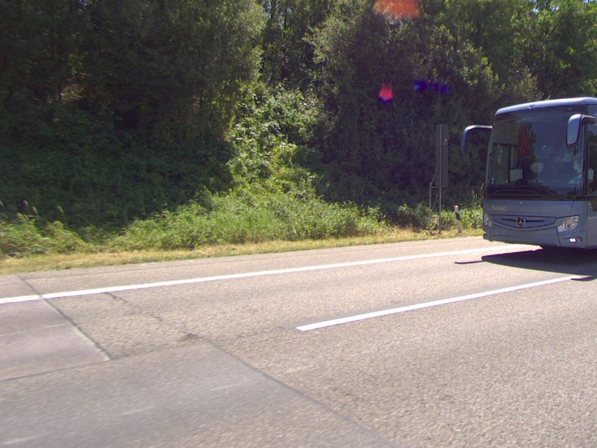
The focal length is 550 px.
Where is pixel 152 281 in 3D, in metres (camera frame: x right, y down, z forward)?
(-2.28, 0.86, 9.15)

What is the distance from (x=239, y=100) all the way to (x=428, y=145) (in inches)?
323

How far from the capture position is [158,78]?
18.0 metres

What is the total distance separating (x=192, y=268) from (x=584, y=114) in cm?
799

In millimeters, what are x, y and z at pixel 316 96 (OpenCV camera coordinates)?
(879, -5970, 26330)

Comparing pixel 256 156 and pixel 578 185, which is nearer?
pixel 578 185

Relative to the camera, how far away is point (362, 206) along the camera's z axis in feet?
63.5

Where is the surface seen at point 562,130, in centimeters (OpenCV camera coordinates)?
(710, -242, 1382)

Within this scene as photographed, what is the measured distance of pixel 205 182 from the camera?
59.1ft

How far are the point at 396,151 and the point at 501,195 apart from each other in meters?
10.2

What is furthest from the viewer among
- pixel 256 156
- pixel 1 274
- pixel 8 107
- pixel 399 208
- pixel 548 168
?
pixel 256 156

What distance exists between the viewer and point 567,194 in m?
10.7

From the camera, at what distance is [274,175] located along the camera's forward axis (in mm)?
20312

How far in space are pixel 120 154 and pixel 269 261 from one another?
9.29m

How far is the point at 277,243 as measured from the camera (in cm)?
1444

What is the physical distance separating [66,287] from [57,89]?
11.6 metres

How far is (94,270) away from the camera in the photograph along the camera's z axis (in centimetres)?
1063

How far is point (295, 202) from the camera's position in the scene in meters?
18.0

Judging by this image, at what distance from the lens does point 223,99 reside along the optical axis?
2105 centimetres

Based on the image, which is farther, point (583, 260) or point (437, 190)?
point (437, 190)

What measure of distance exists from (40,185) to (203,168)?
4.81 meters

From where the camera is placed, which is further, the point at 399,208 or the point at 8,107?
the point at 399,208

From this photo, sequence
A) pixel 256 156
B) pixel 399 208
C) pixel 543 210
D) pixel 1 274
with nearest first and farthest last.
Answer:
pixel 1 274 < pixel 543 210 < pixel 399 208 < pixel 256 156
